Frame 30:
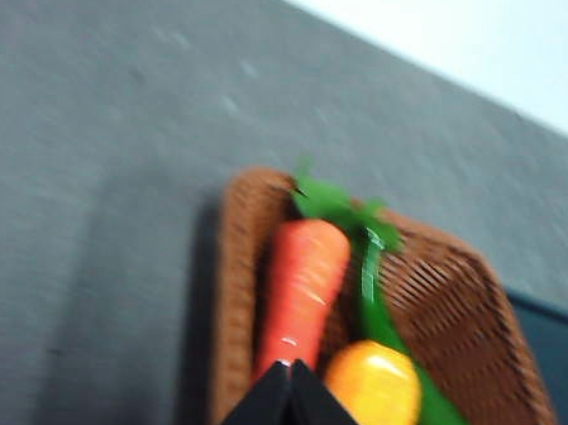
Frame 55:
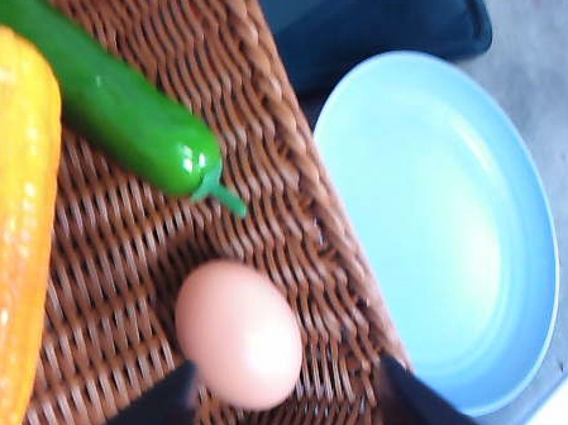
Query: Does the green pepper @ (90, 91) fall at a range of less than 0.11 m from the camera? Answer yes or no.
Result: no
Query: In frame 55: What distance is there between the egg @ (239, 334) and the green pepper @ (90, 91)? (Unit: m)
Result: 0.103
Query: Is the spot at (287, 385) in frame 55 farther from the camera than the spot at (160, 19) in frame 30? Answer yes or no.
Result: no
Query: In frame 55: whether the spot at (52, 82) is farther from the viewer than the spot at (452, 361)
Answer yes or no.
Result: no
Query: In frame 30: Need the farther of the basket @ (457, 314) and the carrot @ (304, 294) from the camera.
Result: basket
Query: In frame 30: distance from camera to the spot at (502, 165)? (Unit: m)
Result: 0.679
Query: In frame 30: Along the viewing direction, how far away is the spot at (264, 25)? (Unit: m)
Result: 0.628
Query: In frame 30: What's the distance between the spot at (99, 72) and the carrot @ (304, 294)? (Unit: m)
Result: 0.249
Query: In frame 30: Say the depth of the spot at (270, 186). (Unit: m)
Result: 0.330
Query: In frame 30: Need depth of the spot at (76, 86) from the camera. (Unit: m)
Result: 0.410
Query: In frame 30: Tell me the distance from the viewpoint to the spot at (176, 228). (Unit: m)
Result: 0.362
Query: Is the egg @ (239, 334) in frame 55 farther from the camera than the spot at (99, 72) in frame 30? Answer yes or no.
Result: no
